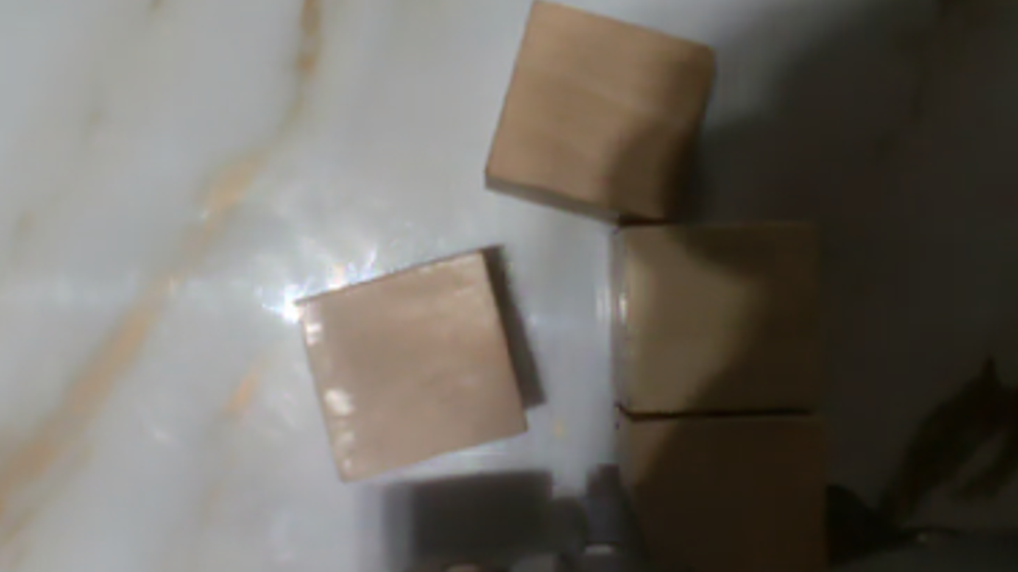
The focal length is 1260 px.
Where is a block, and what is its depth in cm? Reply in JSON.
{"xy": [606, 101], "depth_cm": 19.6}
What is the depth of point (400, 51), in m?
0.23
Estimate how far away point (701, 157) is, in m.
0.23
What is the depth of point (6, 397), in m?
0.22
